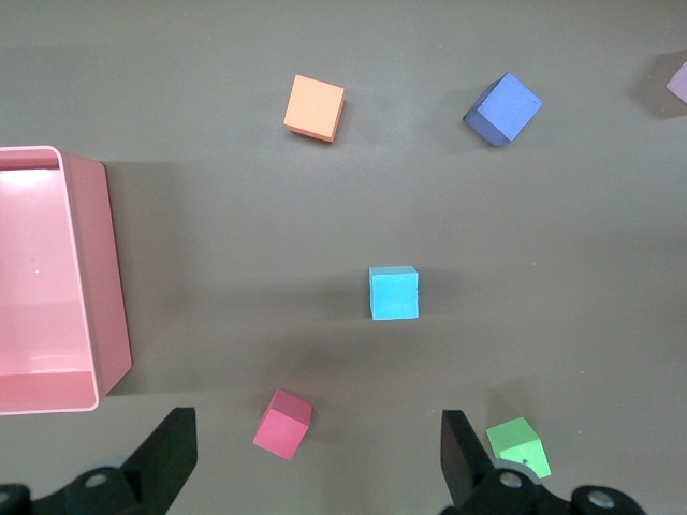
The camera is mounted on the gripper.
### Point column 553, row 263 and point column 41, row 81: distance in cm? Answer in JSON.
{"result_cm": 74.1}

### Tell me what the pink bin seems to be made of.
The pink bin seems to be made of plastic.

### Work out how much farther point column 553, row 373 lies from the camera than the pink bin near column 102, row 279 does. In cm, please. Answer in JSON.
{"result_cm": 8.8}

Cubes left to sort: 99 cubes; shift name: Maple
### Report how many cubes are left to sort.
There are 99 cubes left to sort.

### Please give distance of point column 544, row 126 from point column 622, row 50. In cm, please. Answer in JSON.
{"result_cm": 13.6}

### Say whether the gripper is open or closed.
The gripper is open.

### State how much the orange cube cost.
Can't tell from the photo.

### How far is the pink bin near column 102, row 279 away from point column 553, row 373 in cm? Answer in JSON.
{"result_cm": 64.9}

